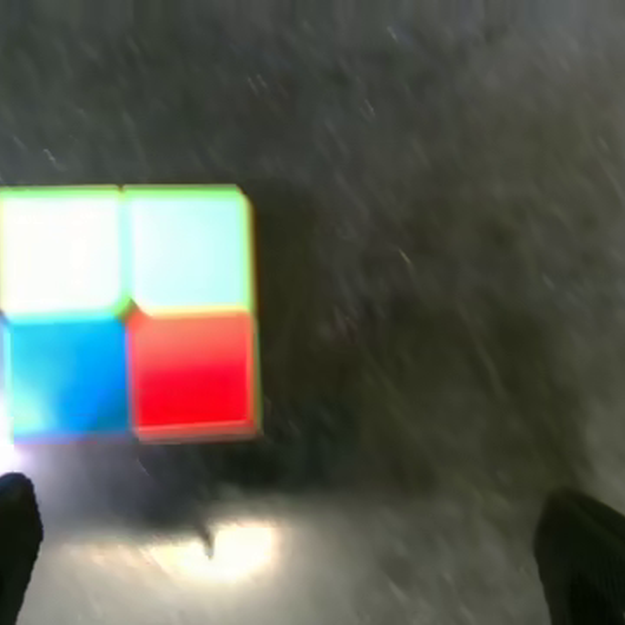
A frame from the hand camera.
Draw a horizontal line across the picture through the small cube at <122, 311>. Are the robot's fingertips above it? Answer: no
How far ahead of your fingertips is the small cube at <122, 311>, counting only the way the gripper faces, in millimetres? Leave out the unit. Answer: 31
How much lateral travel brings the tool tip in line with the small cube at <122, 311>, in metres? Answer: 0.035 to the left
